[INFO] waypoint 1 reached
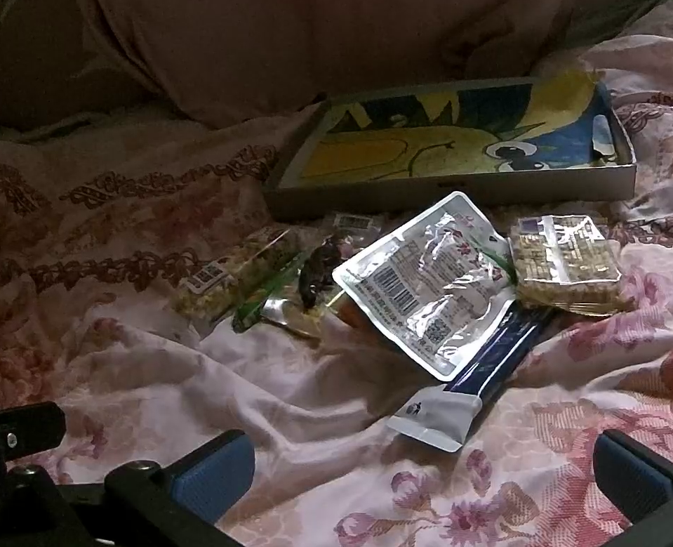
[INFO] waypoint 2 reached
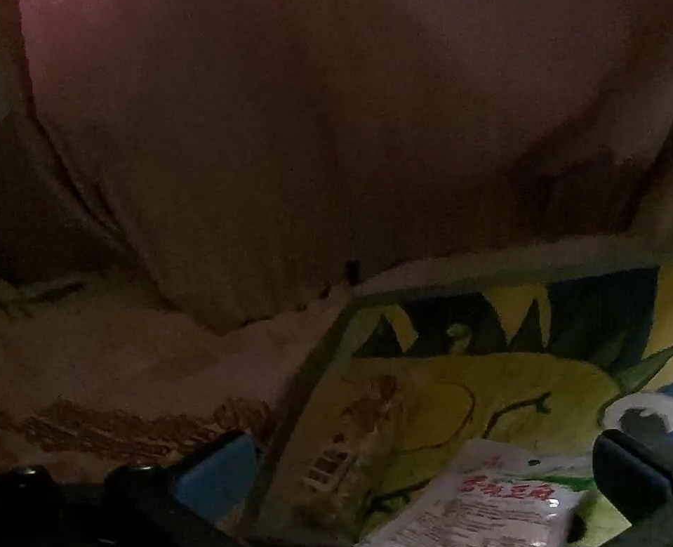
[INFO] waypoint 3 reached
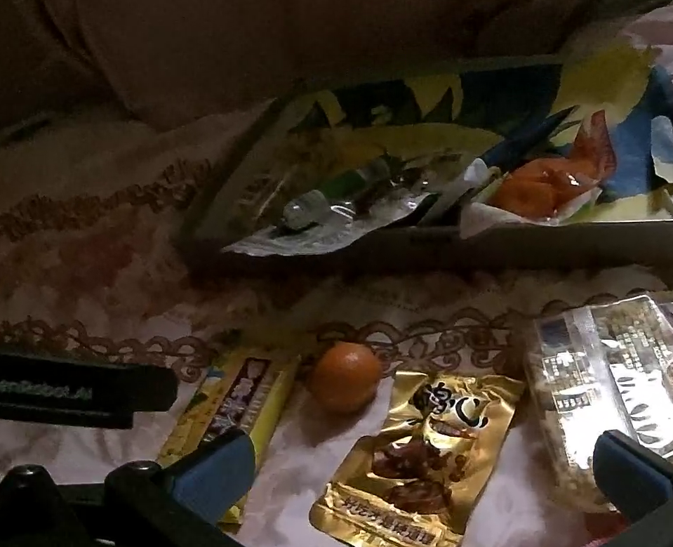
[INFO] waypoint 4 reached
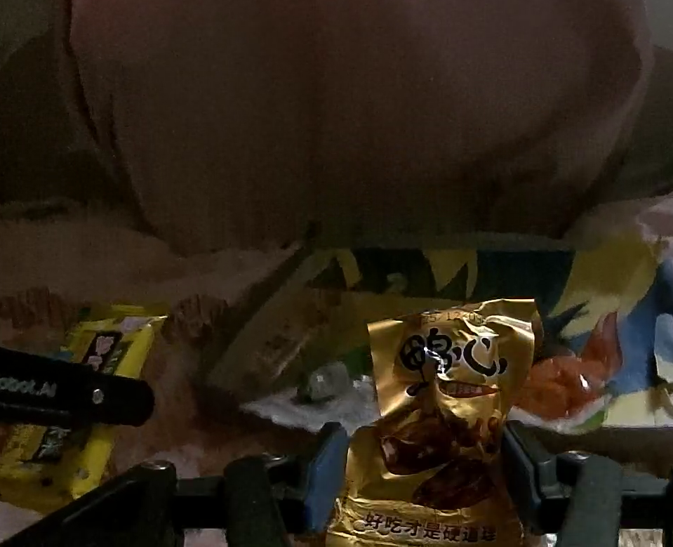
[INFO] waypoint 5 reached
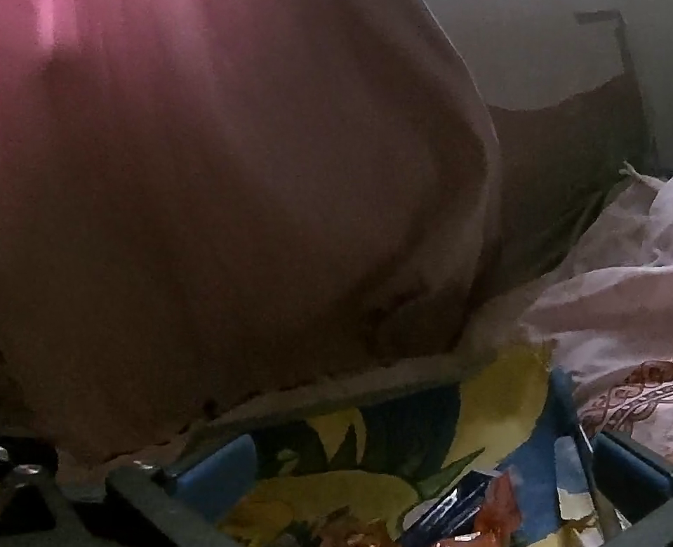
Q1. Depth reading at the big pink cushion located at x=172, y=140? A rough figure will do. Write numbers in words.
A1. Sixty-three centimetres

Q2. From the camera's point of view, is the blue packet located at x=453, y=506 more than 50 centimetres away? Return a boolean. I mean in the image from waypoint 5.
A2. False

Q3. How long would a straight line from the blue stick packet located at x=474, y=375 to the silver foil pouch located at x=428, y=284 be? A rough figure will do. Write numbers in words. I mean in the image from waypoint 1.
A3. Seven centimetres

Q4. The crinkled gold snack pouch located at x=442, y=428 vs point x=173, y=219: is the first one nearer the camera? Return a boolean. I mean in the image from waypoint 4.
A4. True

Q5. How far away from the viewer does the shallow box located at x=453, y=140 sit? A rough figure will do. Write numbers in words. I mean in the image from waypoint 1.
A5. Fifty-eight centimetres

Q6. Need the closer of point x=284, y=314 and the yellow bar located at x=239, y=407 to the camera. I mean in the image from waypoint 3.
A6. The yellow bar located at x=239, y=407

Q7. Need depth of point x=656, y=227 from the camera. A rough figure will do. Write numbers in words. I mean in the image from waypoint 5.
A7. Forty-seven centimetres

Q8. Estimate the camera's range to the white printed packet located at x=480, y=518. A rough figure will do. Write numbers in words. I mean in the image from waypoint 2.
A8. Twenty-three centimetres

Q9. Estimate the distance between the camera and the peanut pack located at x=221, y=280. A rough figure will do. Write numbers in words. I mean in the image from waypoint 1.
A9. Forty centimetres

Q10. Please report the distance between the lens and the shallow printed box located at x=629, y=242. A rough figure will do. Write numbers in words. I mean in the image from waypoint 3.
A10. Twenty-five centimetres

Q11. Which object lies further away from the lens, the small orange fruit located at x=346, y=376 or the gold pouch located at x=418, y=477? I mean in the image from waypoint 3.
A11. The small orange fruit

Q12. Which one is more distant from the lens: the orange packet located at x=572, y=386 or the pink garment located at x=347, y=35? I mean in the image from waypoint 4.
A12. The pink garment

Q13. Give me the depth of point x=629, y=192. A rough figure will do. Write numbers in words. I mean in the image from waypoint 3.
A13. Thirty centimetres

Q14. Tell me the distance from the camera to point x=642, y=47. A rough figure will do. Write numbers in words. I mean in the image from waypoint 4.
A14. Forty-seven centimetres

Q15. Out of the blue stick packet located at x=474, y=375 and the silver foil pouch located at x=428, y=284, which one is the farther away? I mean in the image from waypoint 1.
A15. The silver foil pouch

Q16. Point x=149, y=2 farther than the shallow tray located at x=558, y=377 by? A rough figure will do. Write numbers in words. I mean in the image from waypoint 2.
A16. Twenty-six centimetres

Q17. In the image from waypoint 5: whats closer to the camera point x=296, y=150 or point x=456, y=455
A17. Point x=456, y=455

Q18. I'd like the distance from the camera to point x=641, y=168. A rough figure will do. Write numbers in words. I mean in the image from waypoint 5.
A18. Seventy-six centimetres

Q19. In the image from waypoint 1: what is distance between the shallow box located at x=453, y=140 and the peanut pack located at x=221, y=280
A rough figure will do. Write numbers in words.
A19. Thirty-two centimetres

